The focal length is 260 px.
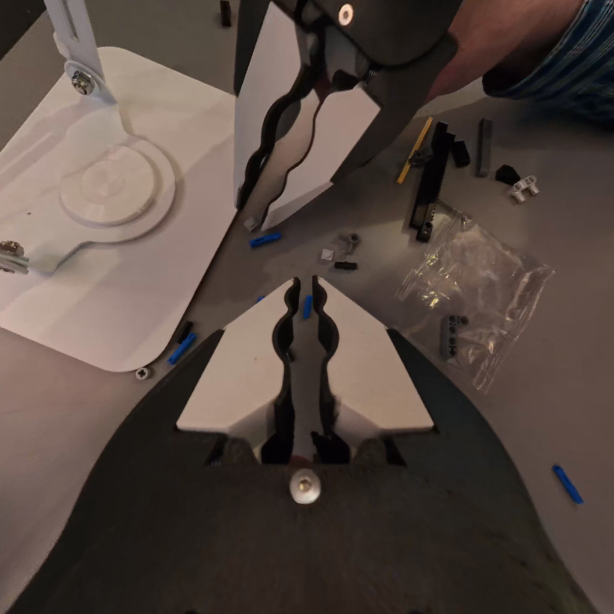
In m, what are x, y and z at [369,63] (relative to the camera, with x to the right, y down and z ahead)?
(0.028, -0.108, 0.115)

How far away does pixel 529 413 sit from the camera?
0.185 m

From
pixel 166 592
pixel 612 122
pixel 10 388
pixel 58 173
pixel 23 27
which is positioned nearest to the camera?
pixel 166 592

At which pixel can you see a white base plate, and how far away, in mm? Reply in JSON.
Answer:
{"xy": [99, 299], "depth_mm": 172}

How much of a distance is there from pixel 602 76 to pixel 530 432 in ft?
0.806

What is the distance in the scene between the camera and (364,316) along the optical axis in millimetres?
102

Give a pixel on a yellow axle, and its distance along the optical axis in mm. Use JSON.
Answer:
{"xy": [415, 149], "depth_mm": 213}

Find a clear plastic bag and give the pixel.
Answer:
(475, 299)

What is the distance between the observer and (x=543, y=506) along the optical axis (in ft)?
0.570

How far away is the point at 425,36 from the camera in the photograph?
102 mm

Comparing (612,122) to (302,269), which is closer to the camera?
(302,269)

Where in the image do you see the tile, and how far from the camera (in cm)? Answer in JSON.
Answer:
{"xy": [251, 223], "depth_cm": 19.2}

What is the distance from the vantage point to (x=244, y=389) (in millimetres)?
72

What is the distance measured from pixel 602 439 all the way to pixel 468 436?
224 millimetres

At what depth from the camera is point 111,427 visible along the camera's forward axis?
16.1 cm

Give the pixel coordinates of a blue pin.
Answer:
(307, 307)

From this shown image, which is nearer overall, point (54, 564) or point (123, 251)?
point (54, 564)

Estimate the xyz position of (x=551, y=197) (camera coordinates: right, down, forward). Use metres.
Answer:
(0.210, -0.094, 0.221)

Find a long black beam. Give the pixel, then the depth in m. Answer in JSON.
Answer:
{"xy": [429, 185], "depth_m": 0.207}

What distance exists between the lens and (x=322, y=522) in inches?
1.75

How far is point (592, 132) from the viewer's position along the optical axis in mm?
239

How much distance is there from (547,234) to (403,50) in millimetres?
198

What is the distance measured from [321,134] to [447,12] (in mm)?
63
